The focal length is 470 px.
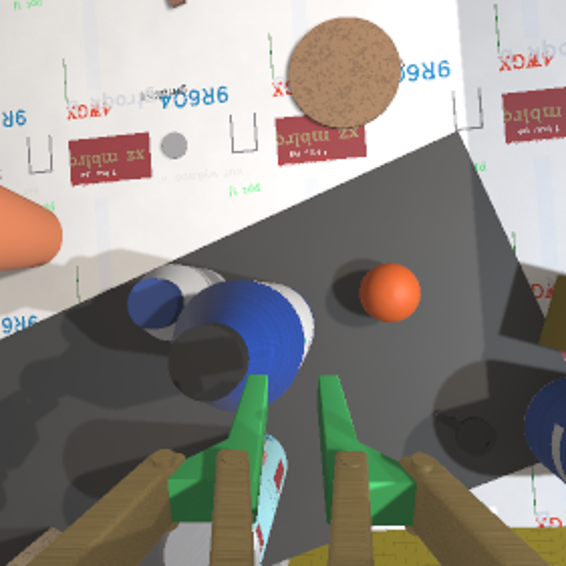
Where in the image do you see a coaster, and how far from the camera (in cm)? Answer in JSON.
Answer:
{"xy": [345, 73], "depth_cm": 36.3}

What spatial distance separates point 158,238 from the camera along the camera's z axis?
383 mm

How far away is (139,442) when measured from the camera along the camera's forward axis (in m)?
0.382

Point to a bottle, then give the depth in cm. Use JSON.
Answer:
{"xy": [224, 355], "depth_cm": 18.3}

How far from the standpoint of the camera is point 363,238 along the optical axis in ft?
1.192

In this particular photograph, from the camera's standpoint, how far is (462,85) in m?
0.357

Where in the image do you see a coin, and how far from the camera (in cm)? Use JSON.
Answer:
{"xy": [174, 146], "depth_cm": 38.1}

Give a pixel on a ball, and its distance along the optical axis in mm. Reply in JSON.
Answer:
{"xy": [389, 293], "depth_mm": 318}

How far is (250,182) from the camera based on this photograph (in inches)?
14.76
